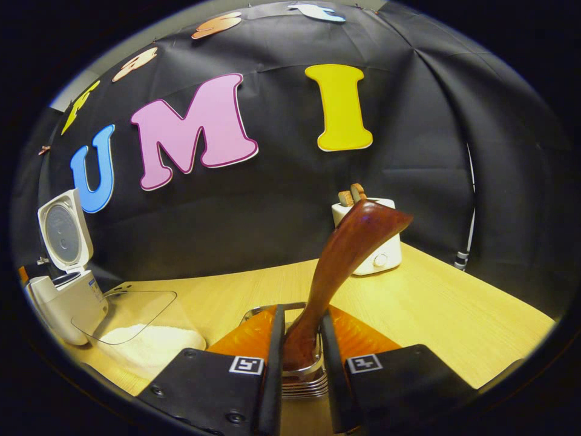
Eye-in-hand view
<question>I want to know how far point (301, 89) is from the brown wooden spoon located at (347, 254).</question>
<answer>49.9 cm</answer>
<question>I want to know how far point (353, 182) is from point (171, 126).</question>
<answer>52.0 cm</answer>
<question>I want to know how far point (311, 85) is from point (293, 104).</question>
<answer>8.6 cm</answer>
